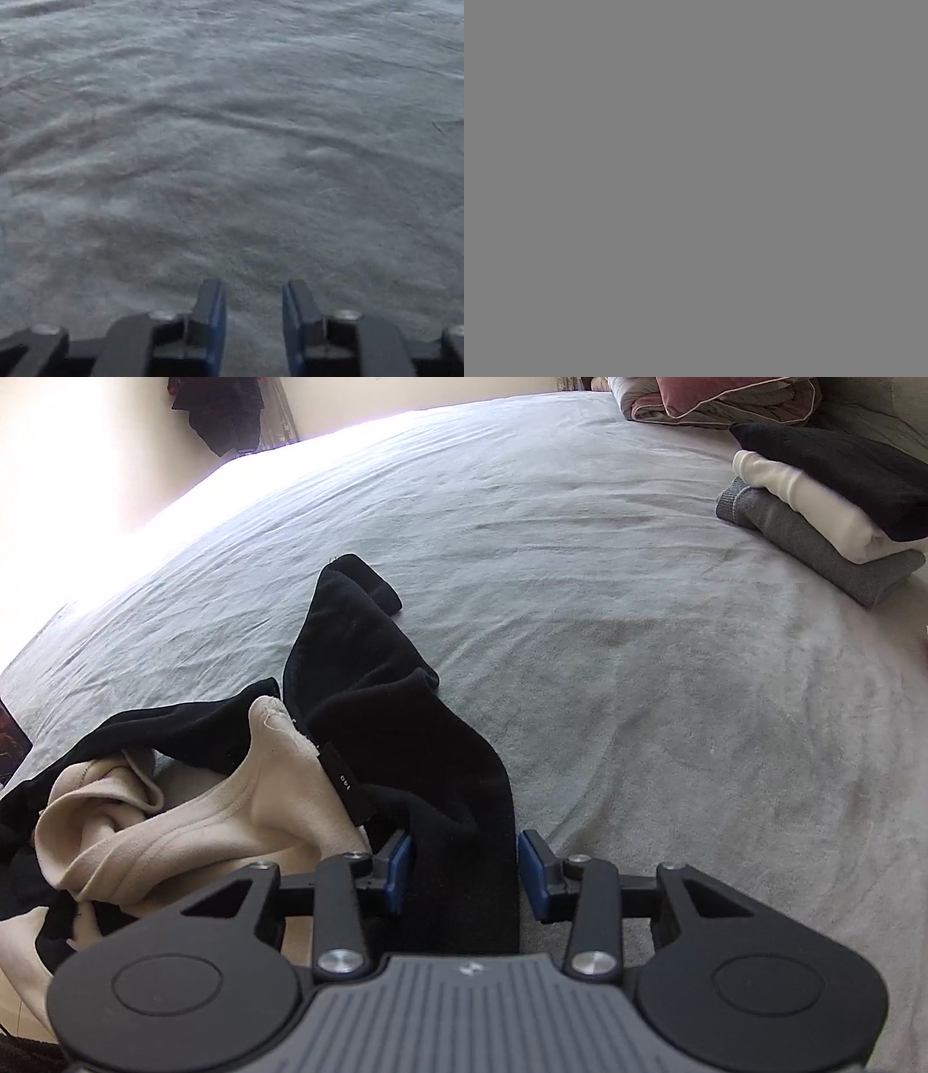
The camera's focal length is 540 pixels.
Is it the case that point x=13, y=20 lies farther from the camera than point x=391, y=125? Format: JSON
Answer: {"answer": true}
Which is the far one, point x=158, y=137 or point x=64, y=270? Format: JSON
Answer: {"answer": "point x=158, y=137"}
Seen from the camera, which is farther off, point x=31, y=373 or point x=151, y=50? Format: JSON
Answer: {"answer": "point x=151, y=50"}
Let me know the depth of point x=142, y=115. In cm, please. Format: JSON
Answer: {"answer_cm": 30.8}
